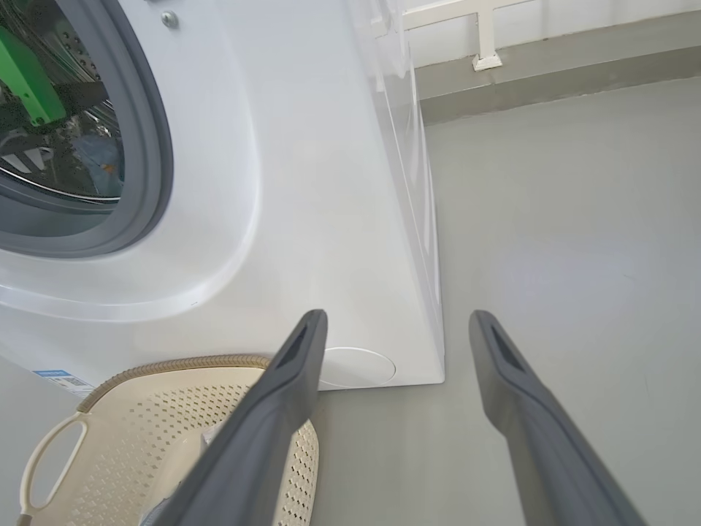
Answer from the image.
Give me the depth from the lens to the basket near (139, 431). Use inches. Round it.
19 inches
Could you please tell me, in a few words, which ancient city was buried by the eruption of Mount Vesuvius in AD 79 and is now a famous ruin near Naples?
Pompeii, in Italy
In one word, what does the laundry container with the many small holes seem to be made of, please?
Plastic
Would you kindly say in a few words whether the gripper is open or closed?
It is open
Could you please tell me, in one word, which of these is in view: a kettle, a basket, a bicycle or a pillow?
Basket
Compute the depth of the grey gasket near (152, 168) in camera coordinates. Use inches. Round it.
10 inches
